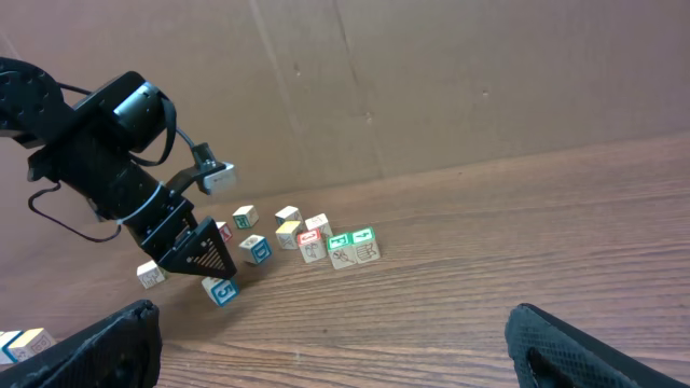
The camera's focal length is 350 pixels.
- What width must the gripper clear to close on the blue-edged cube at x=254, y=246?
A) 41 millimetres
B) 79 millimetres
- A) 41 millimetres
